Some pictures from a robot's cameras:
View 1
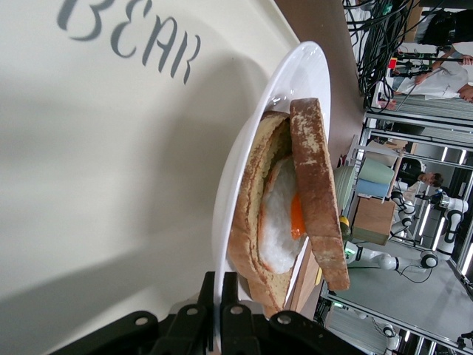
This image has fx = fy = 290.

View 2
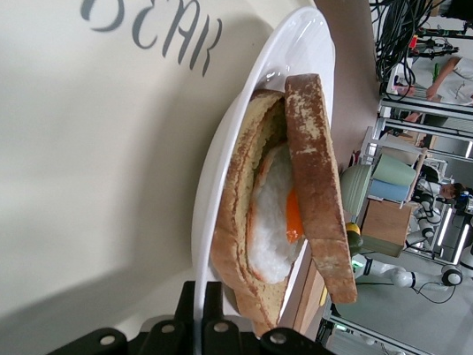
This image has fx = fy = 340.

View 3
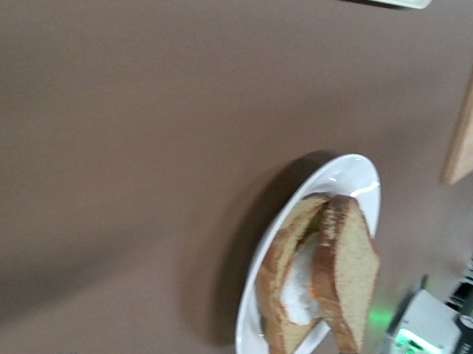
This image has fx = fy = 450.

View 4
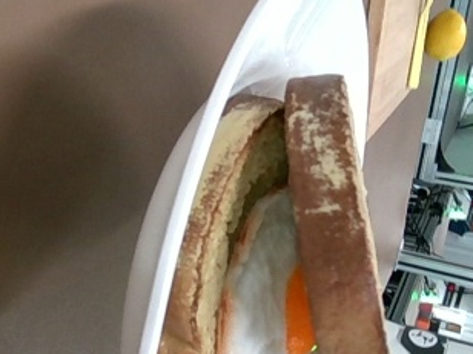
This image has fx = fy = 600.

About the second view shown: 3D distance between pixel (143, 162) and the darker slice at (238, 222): 2.0in.
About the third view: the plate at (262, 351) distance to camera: 15.6in.
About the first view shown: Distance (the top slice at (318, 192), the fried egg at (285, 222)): 1.3in.
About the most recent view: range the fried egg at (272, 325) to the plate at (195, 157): 3.0in.
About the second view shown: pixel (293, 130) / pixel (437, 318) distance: 108.8in.
